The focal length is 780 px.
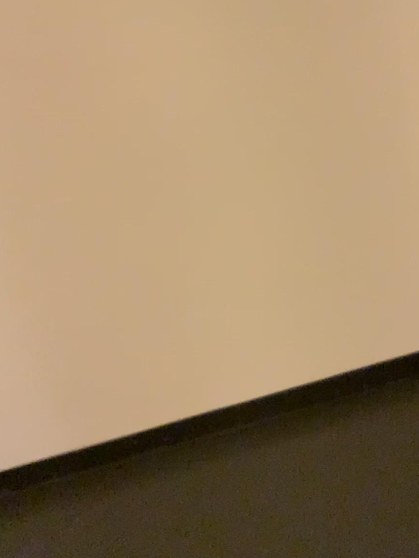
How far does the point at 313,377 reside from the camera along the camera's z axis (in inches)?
117

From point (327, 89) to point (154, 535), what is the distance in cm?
156

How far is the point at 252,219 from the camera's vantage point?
9.00ft

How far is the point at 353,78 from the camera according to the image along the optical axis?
2.65m

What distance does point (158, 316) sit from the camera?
2.80 metres

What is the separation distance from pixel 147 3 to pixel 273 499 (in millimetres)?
1635

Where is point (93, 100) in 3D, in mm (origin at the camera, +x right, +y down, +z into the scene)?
(-381, -589, 2543)

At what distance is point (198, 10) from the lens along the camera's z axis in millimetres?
2506

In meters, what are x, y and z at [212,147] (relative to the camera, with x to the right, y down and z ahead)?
(0.01, -0.45, 2.65)

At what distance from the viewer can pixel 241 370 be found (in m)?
2.91

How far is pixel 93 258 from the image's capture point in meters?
2.70

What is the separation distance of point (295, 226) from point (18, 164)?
977mm

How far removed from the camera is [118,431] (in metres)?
2.91

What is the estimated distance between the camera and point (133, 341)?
2.81 m

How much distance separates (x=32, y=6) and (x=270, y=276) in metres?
1.22

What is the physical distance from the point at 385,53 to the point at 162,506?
170 centimetres

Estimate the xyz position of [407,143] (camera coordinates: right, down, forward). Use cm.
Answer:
(72, -49, 274)
